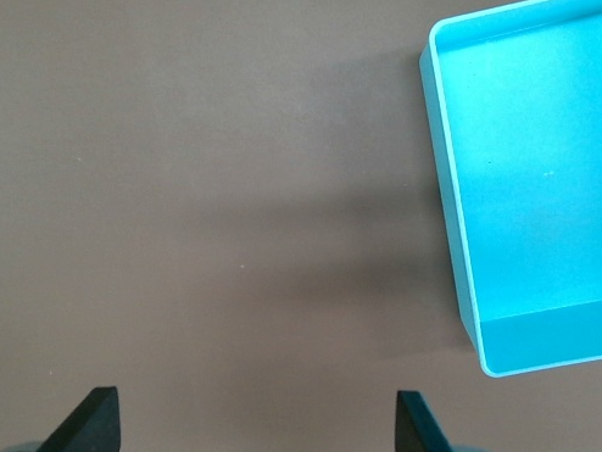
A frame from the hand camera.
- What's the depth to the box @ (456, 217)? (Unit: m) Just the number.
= 0.417
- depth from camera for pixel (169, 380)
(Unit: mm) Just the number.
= 566
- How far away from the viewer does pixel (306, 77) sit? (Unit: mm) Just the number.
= 490
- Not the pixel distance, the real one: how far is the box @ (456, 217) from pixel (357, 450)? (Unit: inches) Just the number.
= 12.9
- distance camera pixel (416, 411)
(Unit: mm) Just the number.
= 131
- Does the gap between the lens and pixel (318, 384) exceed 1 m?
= no
